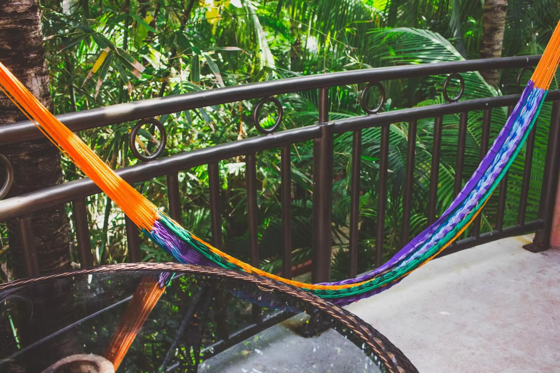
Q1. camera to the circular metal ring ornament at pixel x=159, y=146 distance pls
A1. 221 centimeters

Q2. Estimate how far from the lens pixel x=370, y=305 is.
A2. 282 centimeters

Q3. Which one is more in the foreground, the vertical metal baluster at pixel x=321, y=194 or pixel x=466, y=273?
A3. The vertical metal baluster at pixel x=321, y=194

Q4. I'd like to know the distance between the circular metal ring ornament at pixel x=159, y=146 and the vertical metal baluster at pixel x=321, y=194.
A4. 63 centimeters

